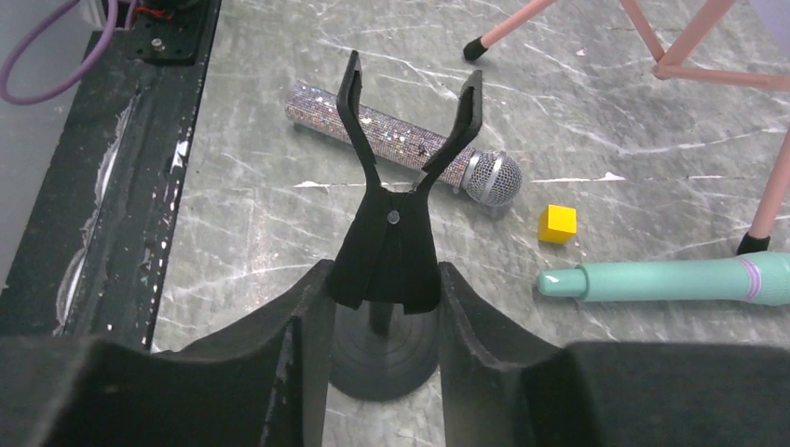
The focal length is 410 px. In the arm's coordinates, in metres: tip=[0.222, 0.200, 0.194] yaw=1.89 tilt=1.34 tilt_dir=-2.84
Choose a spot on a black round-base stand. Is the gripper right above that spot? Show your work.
Black round-base stand: pixel (385, 344)
Going straight down, the gripper lands at: (386, 272)
Offset right in the image ~ 0.005 m
Offset up in the image ~ 0.007 m, after correcting for the viewing angle (in raw pixels, the point is below the landing spot)
Image right, in the arm's axes = (cos(yaw), sin(yaw)) = (cos(1.89), sin(1.89)) = (-0.314, 0.949)
Image up, in the arm's axes = (-sin(yaw), cos(yaw)) = (-0.949, -0.314)
Move = offset right * image right + offset up * image up = 0.005 * (-0.314, 0.949) + 0.007 * (-0.949, -0.314) = (-0.008, 0.003) m
Goal = tip + move = (0.222, 0.200) + (-0.008, 0.003) = (0.214, 0.203) m
Length of the move = sqrt((-0.008)**2 + 0.003**2) = 0.009 m
Lined up (within 0.02 m)? 0.009 < 0.02, so yes
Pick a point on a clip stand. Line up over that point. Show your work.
Clip stand: pixel (385, 275)
Going straight down, the gripper lands at: (386, 272)
Offset right in the image ~ -0.001 m
Offset up in the image ~ -0.009 m
Image right, in the arm's axes = (cos(yaw), sin(yaw)) = (cos(1.89), sin(1.89)) = (-0.314, 0.949)
Image up, in the arm's axes = (-sin(yaw), cos(yaw)) = (-0.949, -0.314)
Move = offset right * image right + offset up * image up = -0.001 * (-0.314, 0.949) + (-0.009) * (-0.949, -0.314) = (0.009, 0.002) m
Goal = tip + move = (0.222, 0.200) + (0.009, 0.002) = (0.231, 0.202) m
Length of the move = sqrt(0.009**2 + 0.002**2) = 0.009 m
Already lined up (within 0.02 m)? 0.009 < 0.02, so yes
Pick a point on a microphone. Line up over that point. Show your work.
Microphone: pixel (483, 172)
Going straight down, the gripper lands at: (386, 272)
Offset right in the image ~ 0.085 m
Offset up in the image ~ 0.143 m
Image right, in the arm's axes = (cos(yaw), sin(yaw)) = (cos(1.89), sin(1.89)) = (-0.314, 0.949)
Image up, in the arm's axes = (-sin(yaw), cos(yaw)) = (-0.949, -0.314)
Move = offset right * image right + offset up * image up = 0.085 * (-0.314, 0.949) + 0.143 * (-0.949, -0.314) = (-0.162, 0.036) m
Goal = tip + move = (0.222, 0.200) + (-0.162, 0.036) = (0.060, 0.236) m
Length of the move = sqrt((-0.162)**2 + 0.036**2) = 0.166 m
Already lined up (within 0.02 m)? 0.166 >= 0.02, so no
